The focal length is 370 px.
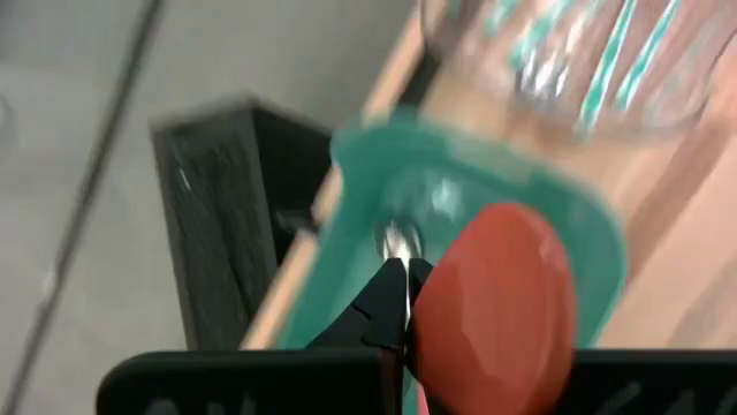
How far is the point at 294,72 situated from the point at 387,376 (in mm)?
1357

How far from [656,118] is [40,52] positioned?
219.6 centimetres

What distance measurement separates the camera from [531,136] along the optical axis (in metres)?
0.315

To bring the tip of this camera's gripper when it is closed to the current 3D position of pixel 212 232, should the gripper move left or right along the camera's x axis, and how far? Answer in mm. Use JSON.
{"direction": "left", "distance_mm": 321}

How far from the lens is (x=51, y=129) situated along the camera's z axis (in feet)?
5.248

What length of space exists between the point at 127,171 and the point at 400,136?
5.247ft

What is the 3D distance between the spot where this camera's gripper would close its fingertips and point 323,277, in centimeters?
21.1

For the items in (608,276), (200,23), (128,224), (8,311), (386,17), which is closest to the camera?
(608,276)

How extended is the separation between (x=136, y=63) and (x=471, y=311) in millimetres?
1791

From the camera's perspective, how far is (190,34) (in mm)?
1381

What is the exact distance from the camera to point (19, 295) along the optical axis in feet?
5.544

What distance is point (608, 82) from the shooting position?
0.289 metres

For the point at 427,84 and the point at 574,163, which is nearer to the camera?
the point at 574,163

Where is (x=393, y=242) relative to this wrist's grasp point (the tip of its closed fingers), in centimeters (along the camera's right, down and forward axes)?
(0.8, 0.8, 21.6)

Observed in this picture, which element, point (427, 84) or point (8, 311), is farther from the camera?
point (8, 311)

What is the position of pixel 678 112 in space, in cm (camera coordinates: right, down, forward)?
(23.9, -7.7, 28.7)

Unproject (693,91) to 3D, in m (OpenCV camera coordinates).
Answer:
(0.247, -0.092, 0.283)

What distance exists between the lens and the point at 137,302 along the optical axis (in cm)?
149.8

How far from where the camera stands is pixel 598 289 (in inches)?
8.32

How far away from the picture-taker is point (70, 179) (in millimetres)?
1578

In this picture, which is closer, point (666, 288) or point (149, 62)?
point (666, 288)

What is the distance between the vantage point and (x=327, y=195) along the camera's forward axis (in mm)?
363

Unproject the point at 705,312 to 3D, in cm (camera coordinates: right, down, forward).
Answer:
(25.8, 7.8, 28.5)

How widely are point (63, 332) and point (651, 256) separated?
2117 millimetres

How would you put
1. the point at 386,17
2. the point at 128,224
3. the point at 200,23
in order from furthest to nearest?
the point at 128,224
the point at 200,23
the point at 386,17

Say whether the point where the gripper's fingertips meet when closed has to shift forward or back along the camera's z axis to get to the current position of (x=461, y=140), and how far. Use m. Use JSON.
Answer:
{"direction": "forward", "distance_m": 0.120}

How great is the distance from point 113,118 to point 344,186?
1.644 m
